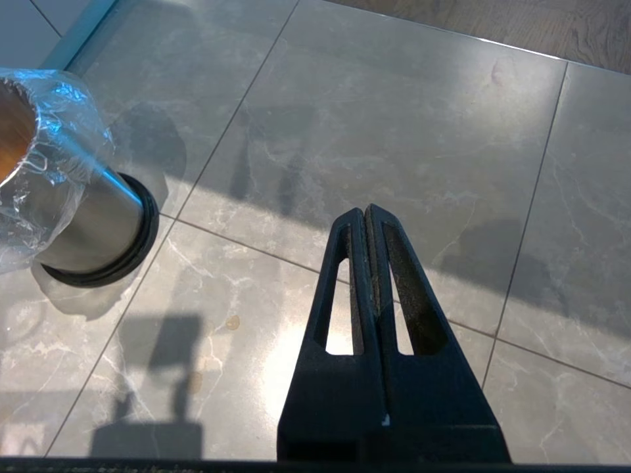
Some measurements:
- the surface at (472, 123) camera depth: 802 mm
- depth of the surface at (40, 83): 597 mm
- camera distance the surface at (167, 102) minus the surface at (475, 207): 149 mm
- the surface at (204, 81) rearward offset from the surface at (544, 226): 188 mm
